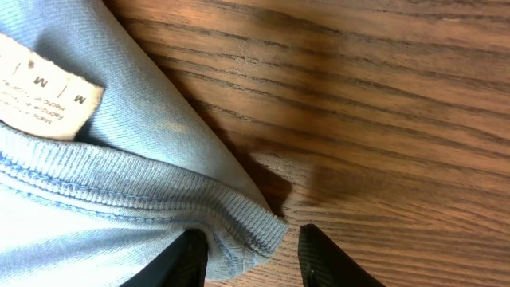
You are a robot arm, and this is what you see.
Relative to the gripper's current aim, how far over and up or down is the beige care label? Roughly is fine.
Shift it 7cm to the left and 5cm up.
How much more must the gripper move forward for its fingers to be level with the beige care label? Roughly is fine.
1cm along the approach axis.
